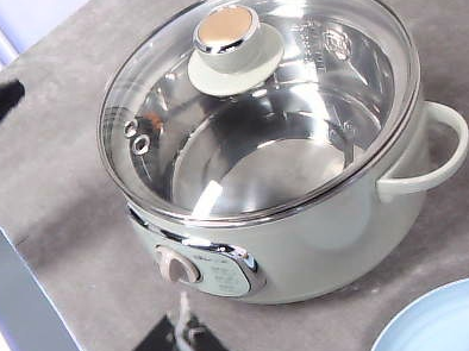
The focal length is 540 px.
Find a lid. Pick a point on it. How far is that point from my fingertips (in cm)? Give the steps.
Where the fingertips would meet: pixel (180, 326), depth ≈ 13.4 cm
Lid: pixel (294, 111), depth ≈ 48.8 cm
Forward = object depth - fingertip depth = 48.8 - 13.4 = 35.4 cm
Right of the fingertips ≈ 10.3 cm
Down from the fingertips ≈ -12.8 cm
Total distance = √(forward² + right² + down²) = √(35.4² + 10.3² + (-12.8)²) = 39.0 cm
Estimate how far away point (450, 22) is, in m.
0.544
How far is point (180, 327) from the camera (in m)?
0.119
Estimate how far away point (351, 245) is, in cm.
37.7
